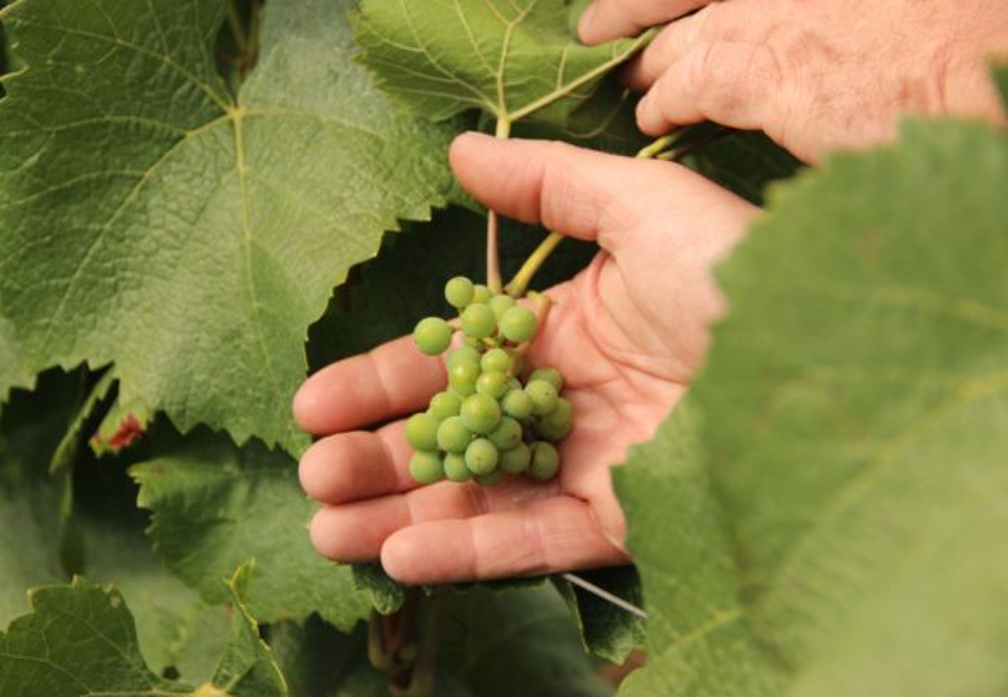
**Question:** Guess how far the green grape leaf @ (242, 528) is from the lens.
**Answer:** 0.566 m

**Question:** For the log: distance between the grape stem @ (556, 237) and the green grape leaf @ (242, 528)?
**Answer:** 0.143 m

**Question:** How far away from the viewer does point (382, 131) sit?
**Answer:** 0.534 m

